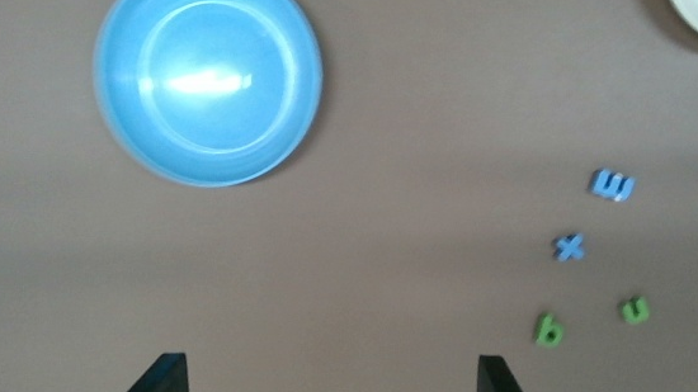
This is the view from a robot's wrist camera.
Using clock directions with 12 straight ahead, is the blue plate at pixel 208,65 nearer 9 o'clock or 3 o'clock for someone in front of the camera facing it?
3 o'clock
Suppose the right side of the image were blacked out. Would the blue plate at pixel 208,65 be hidden?
no
